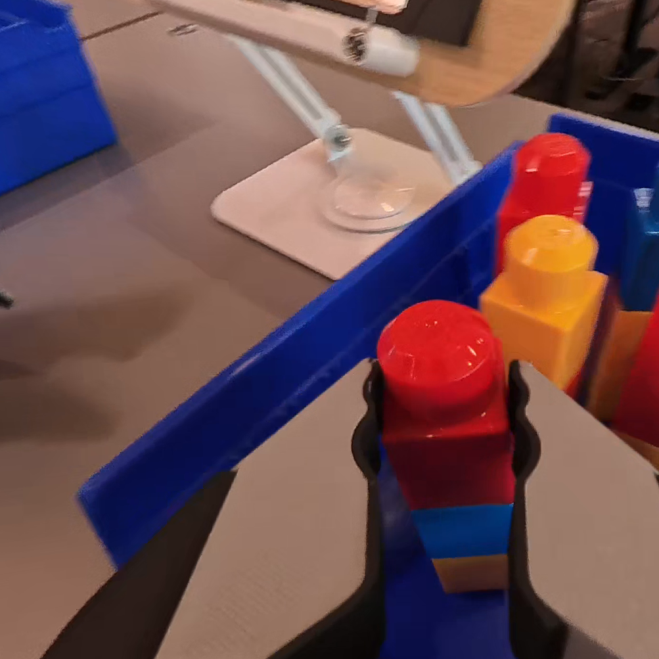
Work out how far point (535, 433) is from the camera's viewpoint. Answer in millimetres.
The depth of point (535, 433) is 95 mm.
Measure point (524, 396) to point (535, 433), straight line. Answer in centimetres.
Taking depth into account, point (524, 396) and point (535, 433) are 1.7 cm apart.
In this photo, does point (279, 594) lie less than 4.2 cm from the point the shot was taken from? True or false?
False.
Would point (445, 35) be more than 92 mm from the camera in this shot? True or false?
True.
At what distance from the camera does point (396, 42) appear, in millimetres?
From where the picture was taken, point (396, 42) is about 243 mm away.
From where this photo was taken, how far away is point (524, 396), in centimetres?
The range from the camera to point (524, 396) is 11.1 cm.
